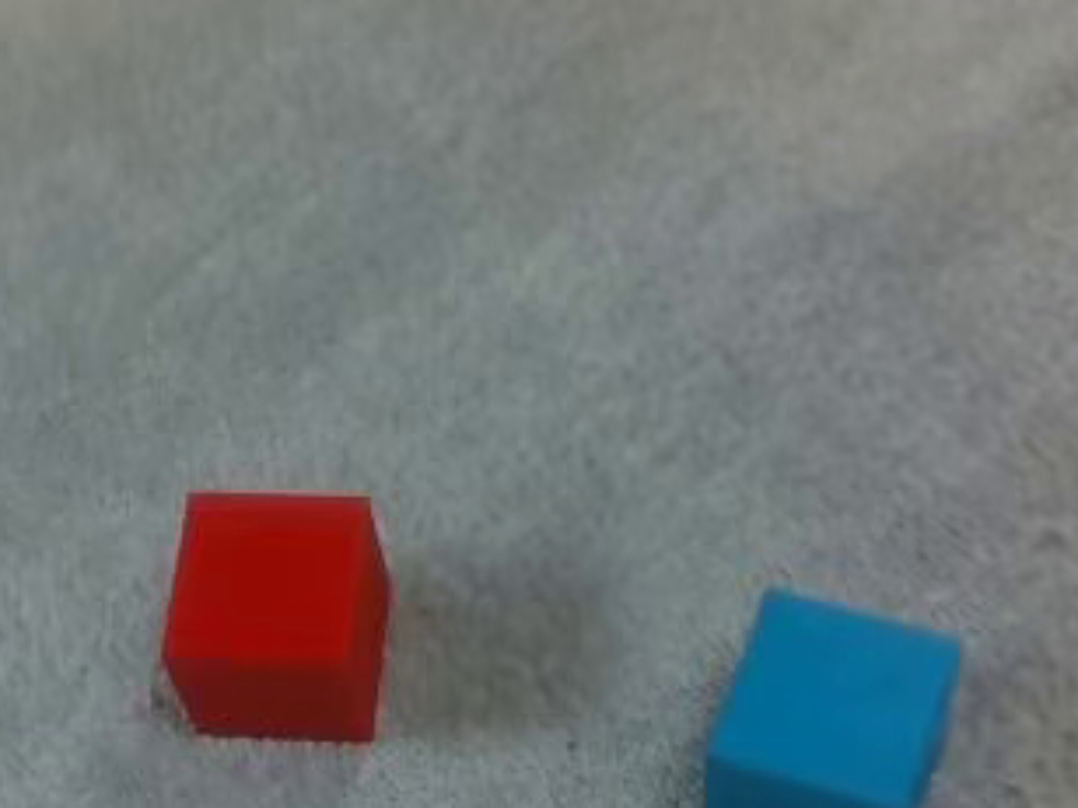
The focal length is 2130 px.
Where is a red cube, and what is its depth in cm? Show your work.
Pixel: (278, 617)
Edge pixels: (270, 739), (283, 495)
Apparent size = √((283 − 270)² + (739 − 495)²) = 244 px
Actual size ≈ 5.3 cm
Depth = focal length × actual size ÷ apparent size = 2130 × 5.3 ÷ 244 = 46.3 cm
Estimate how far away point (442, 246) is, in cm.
51.5
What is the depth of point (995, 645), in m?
0.447
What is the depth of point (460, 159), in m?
0.527
